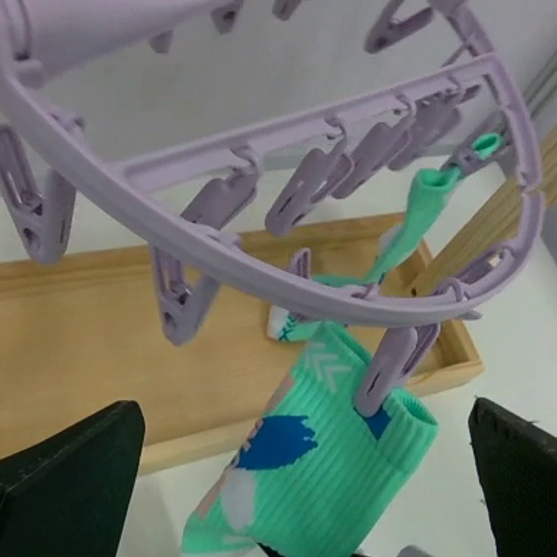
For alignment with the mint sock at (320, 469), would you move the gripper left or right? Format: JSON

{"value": "right"}

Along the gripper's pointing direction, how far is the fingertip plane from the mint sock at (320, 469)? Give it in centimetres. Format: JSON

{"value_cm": 5.6}

